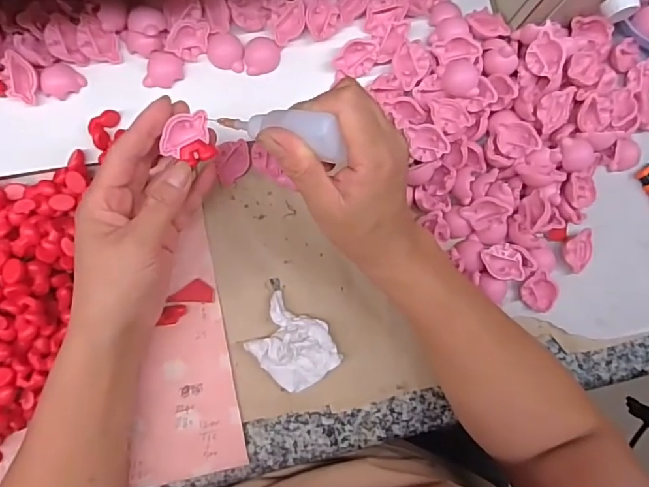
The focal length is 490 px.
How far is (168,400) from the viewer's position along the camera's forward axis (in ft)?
1.243

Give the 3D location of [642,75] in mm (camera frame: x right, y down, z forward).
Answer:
(285, -151, 444)

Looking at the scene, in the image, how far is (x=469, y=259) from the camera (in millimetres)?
400

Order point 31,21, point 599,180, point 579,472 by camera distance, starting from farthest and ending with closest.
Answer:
point 599,180, point 31,21, point 579,472

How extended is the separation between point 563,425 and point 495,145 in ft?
0.705

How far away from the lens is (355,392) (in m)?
0.396

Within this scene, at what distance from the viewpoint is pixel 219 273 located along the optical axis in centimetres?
39.5

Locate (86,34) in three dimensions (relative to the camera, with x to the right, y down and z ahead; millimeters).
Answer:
(-181, -159, 375)

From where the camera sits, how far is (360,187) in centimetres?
28.2

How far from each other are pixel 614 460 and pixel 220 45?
0.410 m

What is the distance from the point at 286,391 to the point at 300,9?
0.996 ft

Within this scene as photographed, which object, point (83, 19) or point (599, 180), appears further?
point (599, 180)

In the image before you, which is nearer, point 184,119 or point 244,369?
point 184,119

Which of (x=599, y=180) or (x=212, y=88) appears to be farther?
(x=599, y=180)

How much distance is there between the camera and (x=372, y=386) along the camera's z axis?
0.398m

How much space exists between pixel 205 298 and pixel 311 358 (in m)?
0.095

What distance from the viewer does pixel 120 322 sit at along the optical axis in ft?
0.986

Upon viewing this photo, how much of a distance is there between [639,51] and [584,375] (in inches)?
11.59

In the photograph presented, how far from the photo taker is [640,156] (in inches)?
17.34

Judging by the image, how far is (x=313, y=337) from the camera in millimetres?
379

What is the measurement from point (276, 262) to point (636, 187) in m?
0.324

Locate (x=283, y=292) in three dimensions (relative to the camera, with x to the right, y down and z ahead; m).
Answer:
(-0.034, 0.039, 0.399)

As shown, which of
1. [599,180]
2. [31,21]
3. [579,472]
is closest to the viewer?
[579,472]
